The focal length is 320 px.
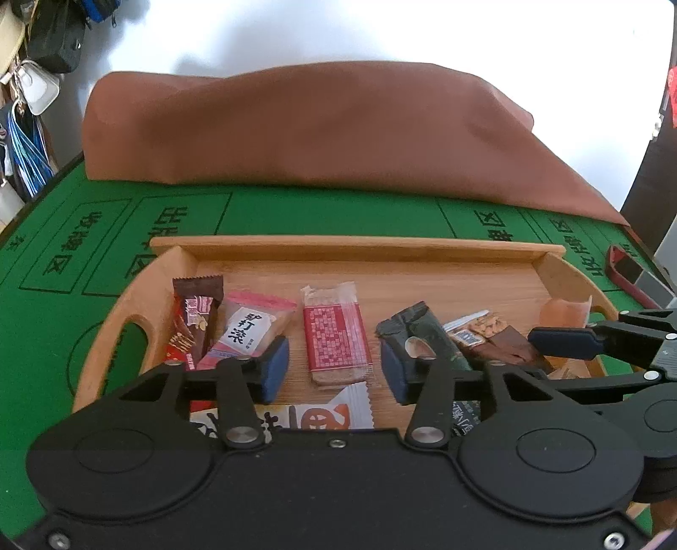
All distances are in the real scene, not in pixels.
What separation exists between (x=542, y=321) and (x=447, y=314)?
7.6 centimetres

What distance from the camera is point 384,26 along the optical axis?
610mm

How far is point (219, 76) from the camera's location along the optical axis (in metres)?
0.681

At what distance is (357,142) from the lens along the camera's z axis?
0.349 meters

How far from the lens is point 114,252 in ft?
0.846

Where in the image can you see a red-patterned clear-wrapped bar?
[336, 334]

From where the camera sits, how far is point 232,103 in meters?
0.319

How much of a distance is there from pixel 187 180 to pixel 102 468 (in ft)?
1.192

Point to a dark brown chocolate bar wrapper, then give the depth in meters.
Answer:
(193,321), 0.179 meters

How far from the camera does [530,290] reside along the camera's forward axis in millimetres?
238

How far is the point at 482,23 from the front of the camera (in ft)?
1.903

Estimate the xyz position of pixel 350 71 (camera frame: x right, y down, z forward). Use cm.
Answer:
(1.7, -25.0, 34.8)

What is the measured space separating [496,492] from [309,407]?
0.103 meters

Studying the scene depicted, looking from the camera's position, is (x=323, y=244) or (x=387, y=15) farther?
(x=387, y=15)

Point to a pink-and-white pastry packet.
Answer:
(250, 325)

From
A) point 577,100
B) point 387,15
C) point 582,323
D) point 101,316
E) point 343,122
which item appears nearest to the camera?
point 582,323

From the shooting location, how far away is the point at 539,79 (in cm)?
67.1

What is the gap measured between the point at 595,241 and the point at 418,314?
1.120 feet

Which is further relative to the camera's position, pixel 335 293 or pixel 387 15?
pixel 387 15

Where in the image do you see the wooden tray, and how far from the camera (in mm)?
[355,248], 242 mm

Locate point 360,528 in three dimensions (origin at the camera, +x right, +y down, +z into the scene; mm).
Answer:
(4, 40, 36)
